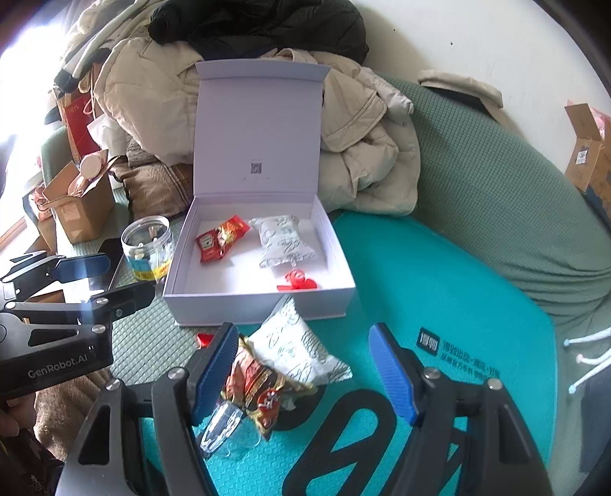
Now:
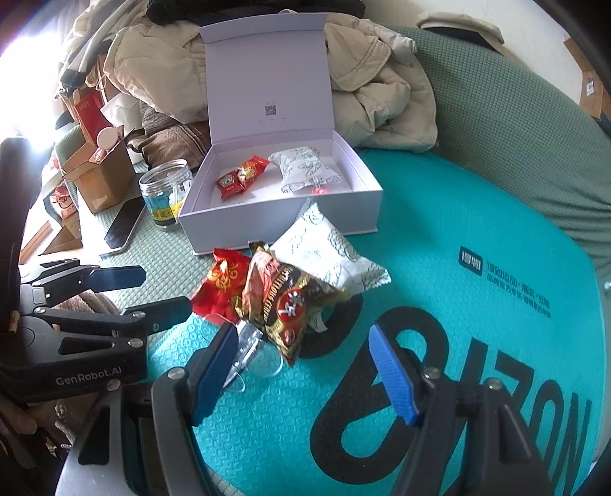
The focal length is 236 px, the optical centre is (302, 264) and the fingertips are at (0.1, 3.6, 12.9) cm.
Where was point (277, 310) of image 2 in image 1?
[257, 403]
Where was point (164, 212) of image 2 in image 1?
[145, 274]
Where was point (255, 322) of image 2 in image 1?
[237, 406]
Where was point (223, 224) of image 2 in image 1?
[204, 306]
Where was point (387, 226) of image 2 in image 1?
[355, 309]
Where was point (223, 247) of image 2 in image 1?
[204, 323]
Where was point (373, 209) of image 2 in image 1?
[344, 300]
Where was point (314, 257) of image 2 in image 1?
[288, 355]
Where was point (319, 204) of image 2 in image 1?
[295, 300]
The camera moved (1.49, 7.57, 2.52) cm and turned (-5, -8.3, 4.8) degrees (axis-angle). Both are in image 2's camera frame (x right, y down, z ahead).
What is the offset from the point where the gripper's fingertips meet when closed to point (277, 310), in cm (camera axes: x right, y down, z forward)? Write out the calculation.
Match in image 1: (257, 403)
Lens distortion: too large to triangulate
Depth ≈ 16.8 cm
Right of the camera = (x − centre x) × depth ÷ focal length = (277 − 302) × 16.8 ÷ 236 = -1.8 cm
Down from the camera = (y − centre y) × depth ÷ focal length = (310 − 264) × 16.8 ÷ 236 = 3.3 cm
Offset = (right, down, depth) − fingertips = (-1.8, 3.3, 16.8) − (0.1, 3.6, 12.9) = (-1.9, -0.3, 3.9) cm
If I closed now, would that point be between the fingertips? no
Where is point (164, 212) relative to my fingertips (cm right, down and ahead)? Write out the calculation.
Match in image 1: (145, 274)
Lens distortion: too large to triangulate
Depth ≈ 27.5 cm
Right of the camera ≈ -18.8 cm
Down from the camera ≈ -7.0 cm
Offset = (right, down, depth) − fingertips = (-18.8, -7.0, 27.5) − (0.1, 3.6, 12.9) = (-18.9, -10.6, 14.6) cm
If I closed now, would that point be between the fingertips? no
